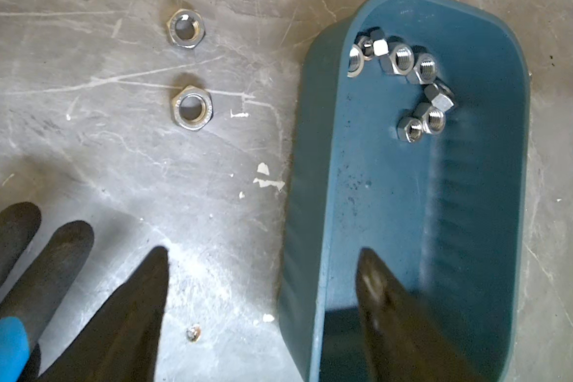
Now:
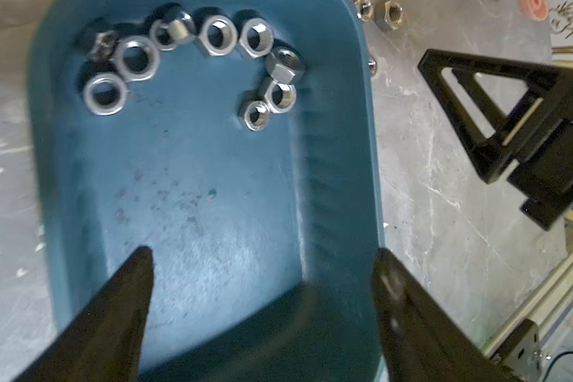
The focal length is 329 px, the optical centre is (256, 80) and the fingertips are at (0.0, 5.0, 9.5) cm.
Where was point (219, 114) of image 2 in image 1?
[383, 121]
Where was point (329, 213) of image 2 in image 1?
[458, 234]
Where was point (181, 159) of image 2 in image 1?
[353, 147]
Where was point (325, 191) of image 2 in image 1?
[456, 214]
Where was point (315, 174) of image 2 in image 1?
[448, 196]
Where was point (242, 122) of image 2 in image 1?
[399, 132]
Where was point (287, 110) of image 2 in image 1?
[436, 133]
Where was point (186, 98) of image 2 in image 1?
[365, 101]
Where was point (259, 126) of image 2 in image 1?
[414, 140]
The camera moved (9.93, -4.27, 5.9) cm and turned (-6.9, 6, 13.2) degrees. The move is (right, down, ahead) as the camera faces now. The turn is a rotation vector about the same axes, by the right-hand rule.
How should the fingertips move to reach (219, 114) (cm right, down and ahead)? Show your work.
In image 1: (383, 121)
Lens distortion: small
Corrected for the turn = (383, 121) rotated by (6.9, -6, -13.2) degrees = (346, 56)
Shift in x = 346 - 219 = 127 px
Pixels from centre = 346 - 256 = 90 px
Depth = (focal length × move right - pixels from centre × move ahead) / shift = (329 × 9.93 - 90 × 5.9) / 127 = (3266.97 - 531) / 127 = 2735.97 / 127 = 21.5 cm
Right of the camera = (x - centre x) × depth / focal length = (219 - 256) × 21.5 / 329 = -2.4 cm
Down from the camera = (y - centre y) × depth / focal length = (114 - 80) × 21.5 / 329 = 2.2 cm
Offset = (right, down, depth) - fingertips = (-2.4, 2.2, 21.5) - (0.0, 5.0, 9.5) = (-2.4, -2.8, 12.0) cm
Between the fingers? no
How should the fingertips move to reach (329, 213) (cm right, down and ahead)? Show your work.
In image 1: (458, 234)
Lens distortion: small
Corrected for the turn = (458, 234) rotated by (6.9, -6, -13.2) degrees = (429, 140)
Shift in x = 429 - 329 = 100 px
Pixels from centre = 429 - 256 = 173 px
Depth = (focal length × move right - pixels from centre × move ahead) / shift = (329 × 9.93 - 173 × 5.9) / 100 = (3266.97 - 1020.7) / 100 = 2246.27 / 100 = 22.5 cm
Right of the camera ≈ 5.0 cm
Down from the camera ≈ 8.6 cm
Offset = (right, down, depth) - fingertips = (5.0, 8.6, 22.5) - (0.0, 5.0, 9.5) = (5.0, 3.6, 13.0) cm
Between the fingers? no
